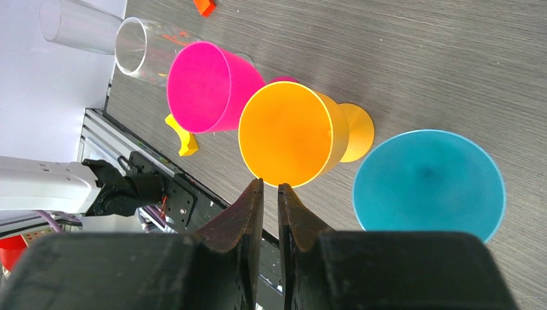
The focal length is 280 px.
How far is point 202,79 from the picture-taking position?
29.7 centimetres

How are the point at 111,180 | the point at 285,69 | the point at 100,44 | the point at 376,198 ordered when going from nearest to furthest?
the point at 376,198 < the point at 100,44 < the point at 285,69 < the point at 111,180

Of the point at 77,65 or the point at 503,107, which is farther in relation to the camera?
the point at 77,65

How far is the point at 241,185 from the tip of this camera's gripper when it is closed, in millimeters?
306

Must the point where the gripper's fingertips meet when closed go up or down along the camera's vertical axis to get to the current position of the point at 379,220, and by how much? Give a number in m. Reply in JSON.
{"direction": "down", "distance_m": 0.029}

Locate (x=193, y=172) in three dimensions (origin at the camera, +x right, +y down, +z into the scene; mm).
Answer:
(-148, 29, 504)

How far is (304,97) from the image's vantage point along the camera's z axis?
0.240m

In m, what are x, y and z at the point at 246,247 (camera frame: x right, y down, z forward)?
(-0.008, 0.025, 0.076)

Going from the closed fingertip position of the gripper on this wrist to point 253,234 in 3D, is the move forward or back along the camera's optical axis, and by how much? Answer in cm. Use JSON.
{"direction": "back", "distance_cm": 5.7}

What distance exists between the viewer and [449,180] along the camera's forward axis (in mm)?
208

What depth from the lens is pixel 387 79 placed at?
328 millimetres

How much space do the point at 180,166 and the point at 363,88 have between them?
354 millimetres

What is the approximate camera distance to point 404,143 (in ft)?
0.616

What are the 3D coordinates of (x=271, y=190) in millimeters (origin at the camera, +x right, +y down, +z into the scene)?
(-5, 52, 422)

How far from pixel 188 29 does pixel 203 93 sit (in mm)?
249

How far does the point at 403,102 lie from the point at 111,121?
0.622 meters

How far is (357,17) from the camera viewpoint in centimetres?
34.0

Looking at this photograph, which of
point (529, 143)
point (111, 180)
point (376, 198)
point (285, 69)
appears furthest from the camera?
point (111, 180)

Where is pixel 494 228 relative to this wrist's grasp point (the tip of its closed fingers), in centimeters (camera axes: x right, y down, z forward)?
(12.4, 2.3, 0.2)

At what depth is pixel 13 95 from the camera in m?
0.554

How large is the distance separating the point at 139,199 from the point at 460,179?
464mm

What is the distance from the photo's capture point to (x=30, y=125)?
600 mm

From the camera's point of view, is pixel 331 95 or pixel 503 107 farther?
pixel 331 95

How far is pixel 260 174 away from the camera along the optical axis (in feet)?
0.764

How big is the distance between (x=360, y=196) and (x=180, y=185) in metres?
0.394

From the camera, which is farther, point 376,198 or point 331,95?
point 331,95

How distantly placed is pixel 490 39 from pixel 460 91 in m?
0.055
